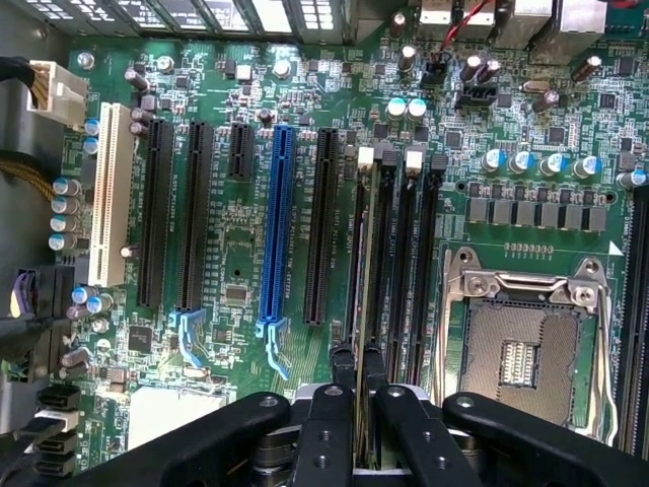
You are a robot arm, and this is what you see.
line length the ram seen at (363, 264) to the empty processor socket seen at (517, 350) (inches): 3.2
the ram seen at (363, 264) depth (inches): 7.4
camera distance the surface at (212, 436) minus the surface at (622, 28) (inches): -3.5
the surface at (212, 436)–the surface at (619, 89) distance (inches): 8.5
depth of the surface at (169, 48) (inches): 7.8
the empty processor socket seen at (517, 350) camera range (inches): 7.2
